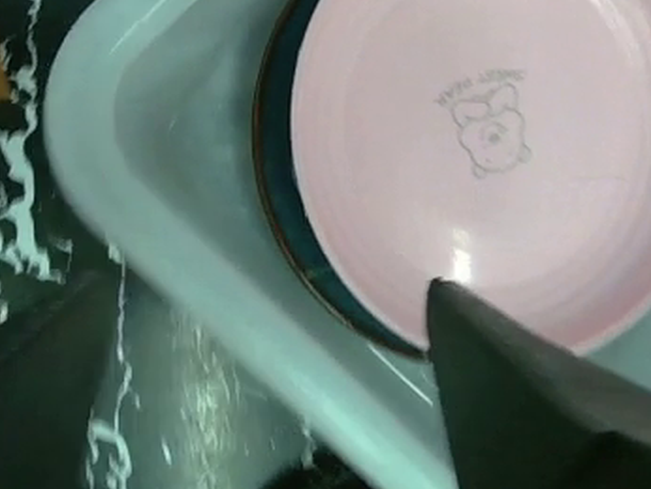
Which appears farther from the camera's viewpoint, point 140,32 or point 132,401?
point 132,401

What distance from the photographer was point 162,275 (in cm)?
20.4

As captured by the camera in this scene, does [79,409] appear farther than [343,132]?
No

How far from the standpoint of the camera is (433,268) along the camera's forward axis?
31.4cm

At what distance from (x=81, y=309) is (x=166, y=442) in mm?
225

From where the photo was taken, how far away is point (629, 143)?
0.340 meters

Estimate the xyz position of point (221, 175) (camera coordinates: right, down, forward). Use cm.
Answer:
(-4.7, -3.1, 32.9)

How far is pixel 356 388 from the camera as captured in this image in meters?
0.228

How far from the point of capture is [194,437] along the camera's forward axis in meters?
0.336

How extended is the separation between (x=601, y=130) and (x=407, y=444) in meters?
0.184

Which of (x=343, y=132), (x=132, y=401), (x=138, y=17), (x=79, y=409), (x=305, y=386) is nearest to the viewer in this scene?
(x=79, y=409)

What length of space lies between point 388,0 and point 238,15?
0.069m

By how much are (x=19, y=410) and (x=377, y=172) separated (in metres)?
0.224

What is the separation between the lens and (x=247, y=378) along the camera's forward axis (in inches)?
13.43

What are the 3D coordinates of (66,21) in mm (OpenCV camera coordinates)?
(-112, -96, 304)

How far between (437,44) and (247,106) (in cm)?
8.8

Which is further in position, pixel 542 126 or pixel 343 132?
pixel 542 126

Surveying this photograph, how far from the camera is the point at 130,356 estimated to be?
0.324m

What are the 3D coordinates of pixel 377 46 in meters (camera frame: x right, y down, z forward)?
(0.021, -0.081, 0.298)

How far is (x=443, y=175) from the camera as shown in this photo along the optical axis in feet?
1.041

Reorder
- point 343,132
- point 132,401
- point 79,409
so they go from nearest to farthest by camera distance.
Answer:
point 79,409 < point 343,132 < point 132,401

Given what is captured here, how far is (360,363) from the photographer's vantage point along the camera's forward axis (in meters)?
0.350

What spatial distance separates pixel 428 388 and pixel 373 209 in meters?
0.111
